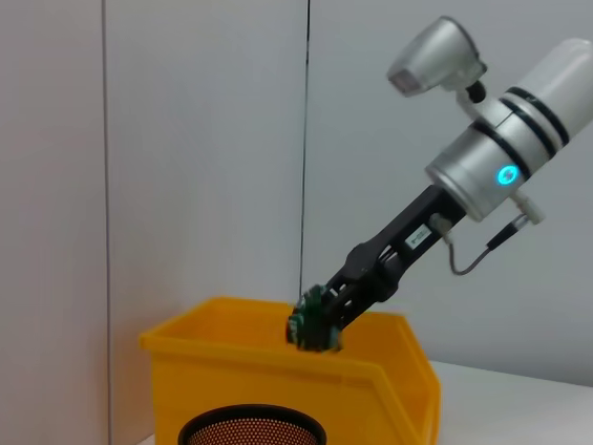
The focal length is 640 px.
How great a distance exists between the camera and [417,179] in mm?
821

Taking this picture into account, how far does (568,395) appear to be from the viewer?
701mm

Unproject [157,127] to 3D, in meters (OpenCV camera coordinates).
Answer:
(-0.120, -0.082, 0.553)

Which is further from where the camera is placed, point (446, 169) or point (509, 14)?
point (509, 14)

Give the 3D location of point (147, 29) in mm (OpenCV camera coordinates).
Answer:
(-123, -159, 531)

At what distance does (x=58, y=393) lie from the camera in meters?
0.465

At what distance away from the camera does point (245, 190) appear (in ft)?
2.352

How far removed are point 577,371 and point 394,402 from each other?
44.6cm

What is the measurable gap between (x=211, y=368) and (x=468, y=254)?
44.7cm

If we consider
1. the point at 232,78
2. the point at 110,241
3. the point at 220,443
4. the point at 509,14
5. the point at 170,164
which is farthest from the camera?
the point at 509,14

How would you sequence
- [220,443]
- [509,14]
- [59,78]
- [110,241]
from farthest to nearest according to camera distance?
[509,14]
[110,241]
[59,78]
[220,443]

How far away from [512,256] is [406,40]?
0.297m

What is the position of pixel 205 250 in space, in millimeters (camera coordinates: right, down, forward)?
(-92, 28, 644)

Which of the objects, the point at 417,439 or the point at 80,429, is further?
the point at 80,429

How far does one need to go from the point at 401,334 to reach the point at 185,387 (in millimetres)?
192

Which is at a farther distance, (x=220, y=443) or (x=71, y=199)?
(x=71, y=199)

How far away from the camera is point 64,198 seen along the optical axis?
0.456 m

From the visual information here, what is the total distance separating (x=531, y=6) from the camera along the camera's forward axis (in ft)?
2.485

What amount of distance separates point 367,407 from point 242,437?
0.302ft

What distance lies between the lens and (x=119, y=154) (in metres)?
0.509

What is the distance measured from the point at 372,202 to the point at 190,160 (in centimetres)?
31.4

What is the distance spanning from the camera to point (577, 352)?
2.542ft

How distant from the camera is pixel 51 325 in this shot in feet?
1.491
